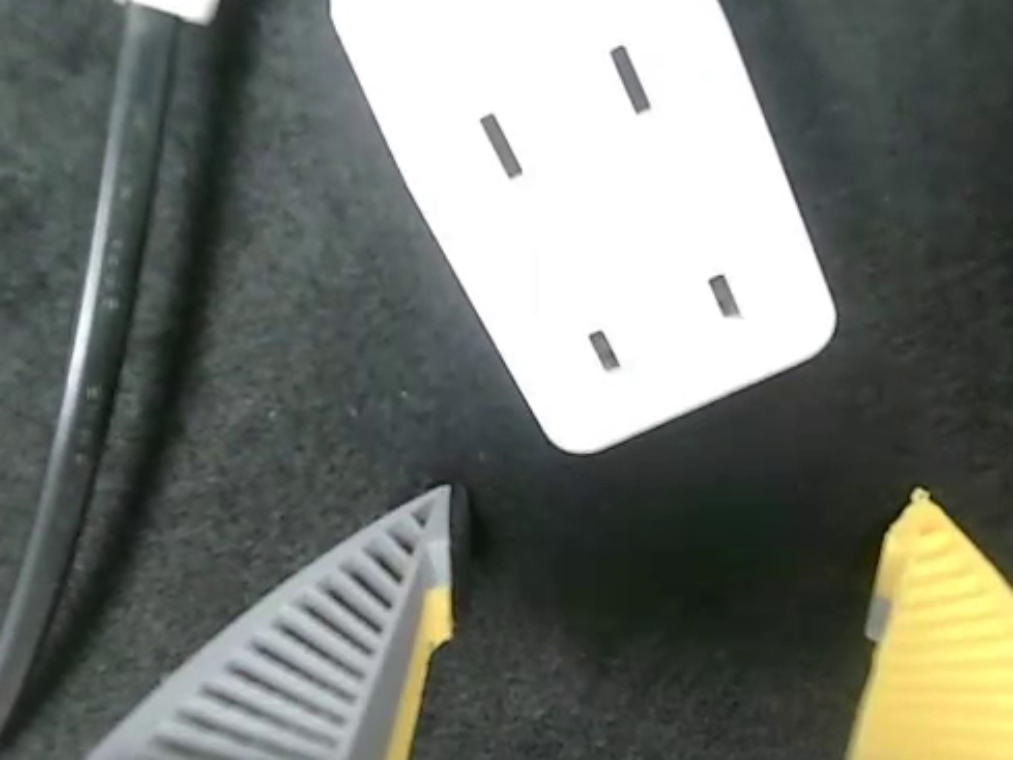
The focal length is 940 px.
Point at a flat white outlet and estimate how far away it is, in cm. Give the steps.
Position in the image: (585, 197)
Edge pixels: (416, 204), (741, 58)
Apparent size = √((741 − 416)² + (204 − 58)²) = 356 px
Real size ≈ 3.0 cm
Depth = focal length × real size / apparent size = 940 × 3.0 / 356 = 7.9 cm
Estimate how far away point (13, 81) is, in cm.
9.7
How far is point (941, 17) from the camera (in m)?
0.095
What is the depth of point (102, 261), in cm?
9.1
